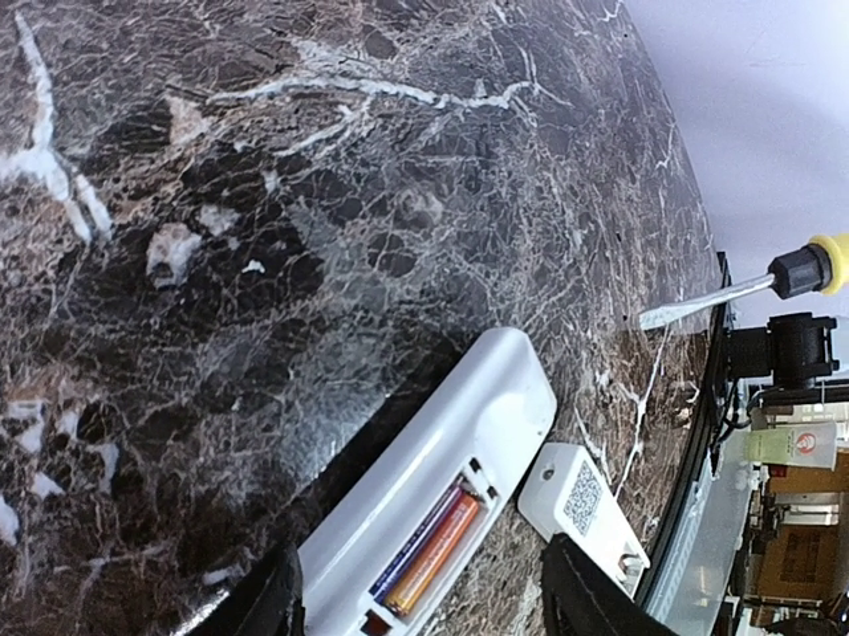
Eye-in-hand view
[request] Which side edge of the frame is the screwdriver at (805, 272) closest to: left or right?
[reply] Right.
[request] Rejecting the object shown higher in the frame, which of the QR label at (581, 504) or the screwdriver at (805, 272) would be chosen?
[reply] The QR label.
[request] In Hebrew reading order, which of the QR label at (581, 504) or the screwdriver at (805, 272) would be read first?
[reply] The screwdriver.
[request] If the photo is revealed on screen with an upward wipe, which of the QR label at (581, 504) or the screwdriver at (805, 272) shows up first?
[reply] The QR label.
[request] If the gripper always grabs whichever remaining object is closest to the camera, would it grab the QR label at (581, 504) later than the screwdriver at (805, 272)?
[reply] Yes.
